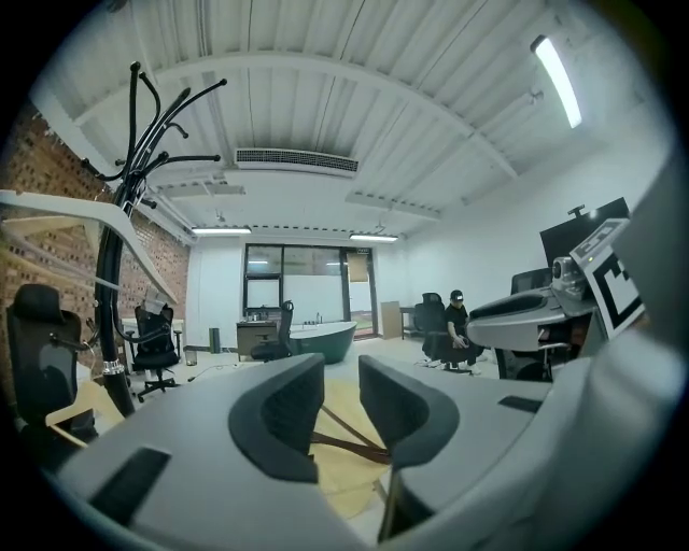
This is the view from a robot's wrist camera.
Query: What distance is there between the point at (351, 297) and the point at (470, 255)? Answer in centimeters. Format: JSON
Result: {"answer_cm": 366}
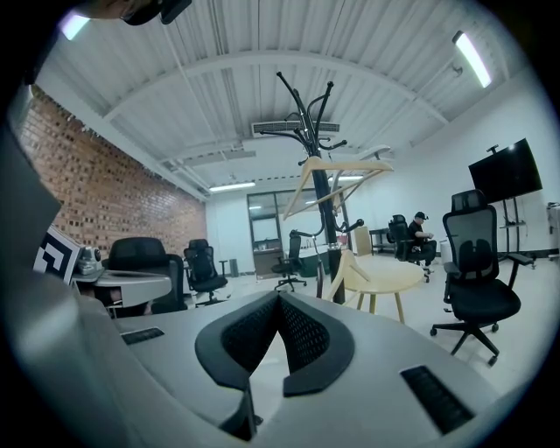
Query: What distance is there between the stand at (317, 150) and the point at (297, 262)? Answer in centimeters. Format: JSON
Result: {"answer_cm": 276}
